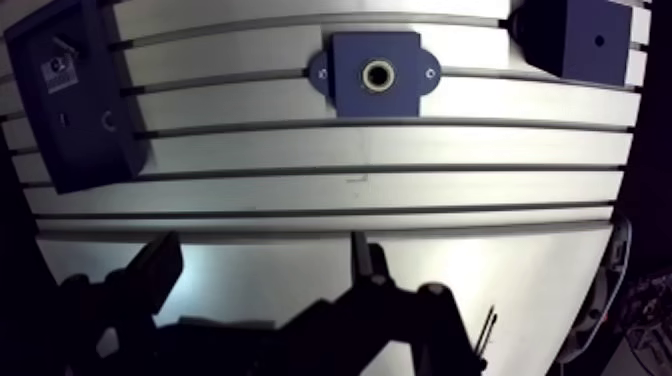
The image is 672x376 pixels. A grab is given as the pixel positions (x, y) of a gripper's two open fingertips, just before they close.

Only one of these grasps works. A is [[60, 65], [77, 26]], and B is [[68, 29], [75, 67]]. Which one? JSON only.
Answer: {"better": "A", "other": "slips"}

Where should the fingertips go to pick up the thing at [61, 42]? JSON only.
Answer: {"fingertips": [[63, 59], [74, 32]]}

